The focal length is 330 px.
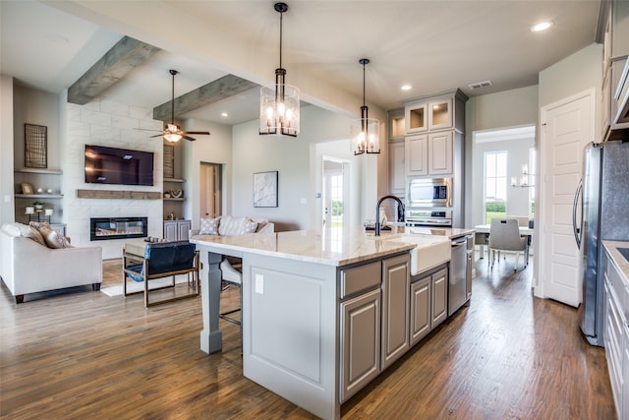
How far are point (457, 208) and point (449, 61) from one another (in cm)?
222

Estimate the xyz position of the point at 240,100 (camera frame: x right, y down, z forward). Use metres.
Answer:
(-1.44, -2.11, 6.31)

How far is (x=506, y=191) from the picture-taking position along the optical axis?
8.30m

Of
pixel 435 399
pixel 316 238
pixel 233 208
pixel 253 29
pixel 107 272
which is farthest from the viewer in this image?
pixel 233 208

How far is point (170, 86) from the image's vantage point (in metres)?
5.71

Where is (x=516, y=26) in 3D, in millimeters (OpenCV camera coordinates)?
(1984, -1805, 3201)

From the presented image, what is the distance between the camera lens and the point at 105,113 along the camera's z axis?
21.6 feet

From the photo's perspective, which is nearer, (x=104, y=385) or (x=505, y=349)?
(x=104, y=385)

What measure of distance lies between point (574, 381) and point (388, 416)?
1328 mm

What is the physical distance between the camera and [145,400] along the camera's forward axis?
187 cm

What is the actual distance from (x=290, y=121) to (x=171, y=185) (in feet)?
20.2

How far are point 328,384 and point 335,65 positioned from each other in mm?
3670

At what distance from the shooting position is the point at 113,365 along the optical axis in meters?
2.28

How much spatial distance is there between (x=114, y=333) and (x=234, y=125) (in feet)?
21.1

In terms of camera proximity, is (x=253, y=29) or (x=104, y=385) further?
(x=253, y=29)

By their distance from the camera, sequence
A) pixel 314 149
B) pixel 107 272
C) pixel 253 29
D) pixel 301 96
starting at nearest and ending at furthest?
pixel 253 29, pixel 301 96, pixel 107 272, pixel 314 149

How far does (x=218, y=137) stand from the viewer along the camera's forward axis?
8.16m

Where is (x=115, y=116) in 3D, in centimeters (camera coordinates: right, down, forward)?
(-412, -193, 674)

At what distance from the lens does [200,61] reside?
10.8ft

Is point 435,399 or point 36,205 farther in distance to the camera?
point 36,205

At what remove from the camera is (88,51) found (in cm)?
449

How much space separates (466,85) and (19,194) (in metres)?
7.78

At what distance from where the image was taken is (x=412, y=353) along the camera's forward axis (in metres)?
2.49
